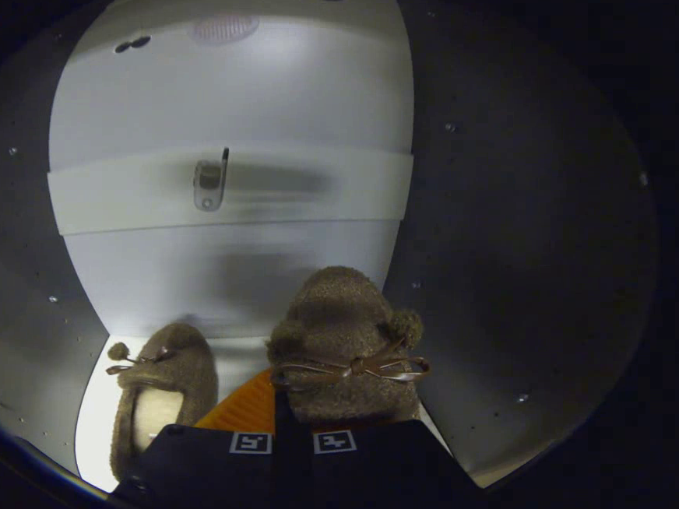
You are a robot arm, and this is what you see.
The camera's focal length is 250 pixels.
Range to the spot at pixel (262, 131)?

It's roughly 16.8 cm from the lens.

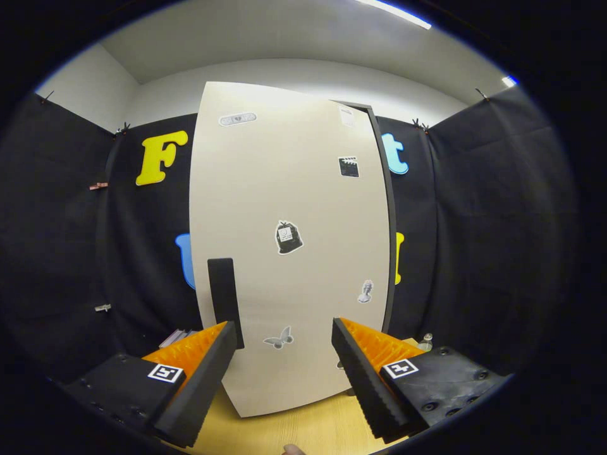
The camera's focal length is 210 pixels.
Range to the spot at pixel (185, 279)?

It's roughly 79.1 cm from the lens.

